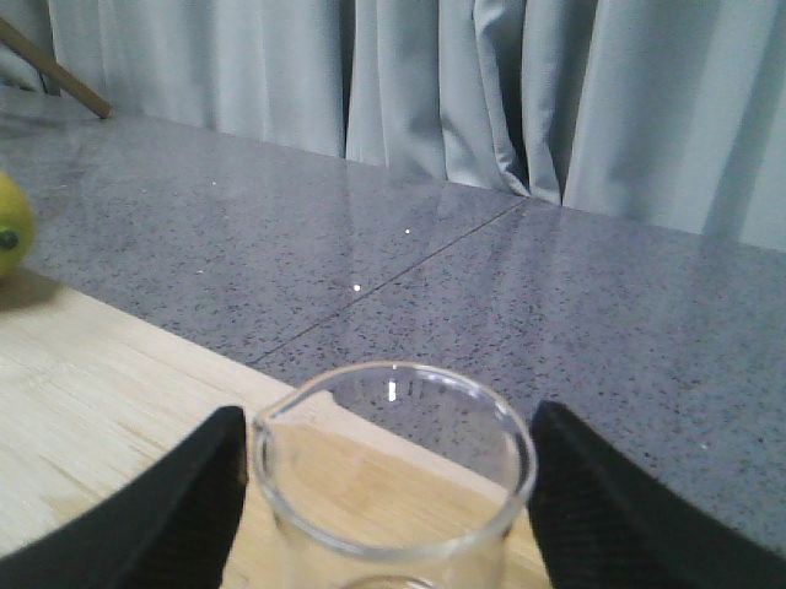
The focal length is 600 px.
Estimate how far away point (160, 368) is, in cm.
22.8
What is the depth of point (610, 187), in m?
0.47
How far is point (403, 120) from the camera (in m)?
0.55
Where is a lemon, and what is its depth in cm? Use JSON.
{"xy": [17, 230], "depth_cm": 26.3}
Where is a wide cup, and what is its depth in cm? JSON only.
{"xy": [397, 466], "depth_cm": 17.9}
